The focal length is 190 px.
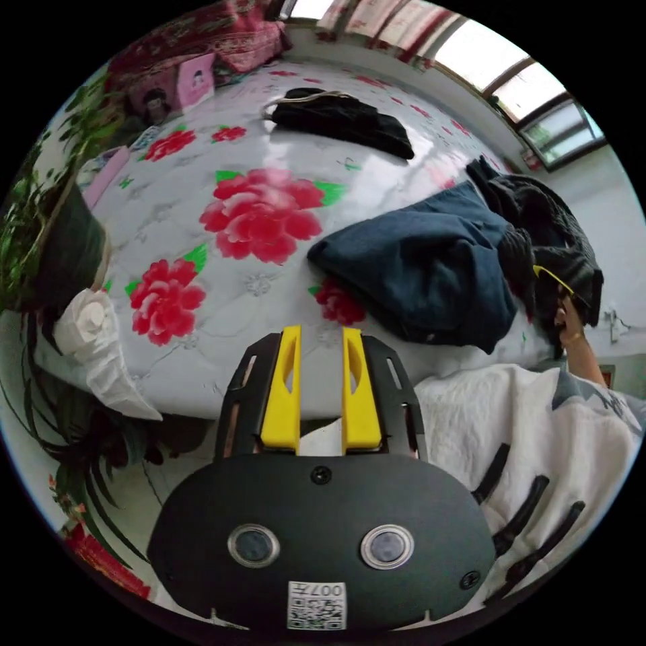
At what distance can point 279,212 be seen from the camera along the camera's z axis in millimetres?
230

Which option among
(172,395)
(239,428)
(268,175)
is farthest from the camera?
(268,175)

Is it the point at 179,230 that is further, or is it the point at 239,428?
the point at 179,230

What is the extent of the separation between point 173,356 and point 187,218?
0.620 feet

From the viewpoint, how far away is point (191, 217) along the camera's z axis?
0.652 feet

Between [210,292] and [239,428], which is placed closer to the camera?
[239,428]

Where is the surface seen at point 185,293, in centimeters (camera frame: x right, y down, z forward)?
(-17.1, -4.3, 19.2)

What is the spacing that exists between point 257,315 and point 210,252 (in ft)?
0.352

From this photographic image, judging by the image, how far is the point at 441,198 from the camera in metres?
0.321

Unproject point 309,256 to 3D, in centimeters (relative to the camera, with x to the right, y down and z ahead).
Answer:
(-1.9, -9.2, 23.1)

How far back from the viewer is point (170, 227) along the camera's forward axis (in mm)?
190

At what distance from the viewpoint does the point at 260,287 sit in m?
0.216

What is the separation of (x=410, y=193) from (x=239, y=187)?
1.041 feet

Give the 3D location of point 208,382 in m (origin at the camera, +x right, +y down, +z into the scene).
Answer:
(-0.132, 0.061, 0.187)

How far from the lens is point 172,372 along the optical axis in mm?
176

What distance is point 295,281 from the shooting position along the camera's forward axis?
0.227 meters

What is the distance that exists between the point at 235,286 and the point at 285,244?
0.272 feet

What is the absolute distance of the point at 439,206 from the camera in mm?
308

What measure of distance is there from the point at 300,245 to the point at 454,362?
0.304 metres

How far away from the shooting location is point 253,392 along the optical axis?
7.6cm

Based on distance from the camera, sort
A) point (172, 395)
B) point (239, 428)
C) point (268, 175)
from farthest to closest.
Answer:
point (268, 175) → point (172, 395) → point (239, 428)

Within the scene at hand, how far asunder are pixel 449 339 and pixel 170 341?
0.384 meters

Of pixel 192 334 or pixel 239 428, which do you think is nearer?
pixel 239 428
